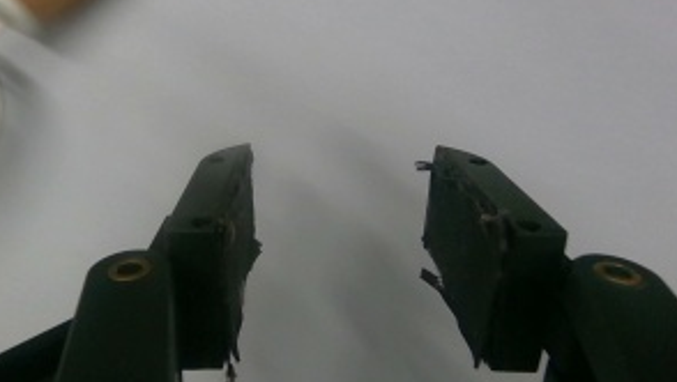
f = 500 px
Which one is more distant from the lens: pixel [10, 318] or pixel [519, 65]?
Pixel [519, 65] is more distant.

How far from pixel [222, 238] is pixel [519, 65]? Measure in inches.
~6.1 in

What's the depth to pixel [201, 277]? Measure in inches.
3.0 in, roughly.

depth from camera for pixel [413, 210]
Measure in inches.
6.6 in from the camera.

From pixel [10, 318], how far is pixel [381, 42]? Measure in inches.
I get 6.2 in.

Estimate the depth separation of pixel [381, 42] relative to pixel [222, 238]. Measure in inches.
Roughly 4.6 in.

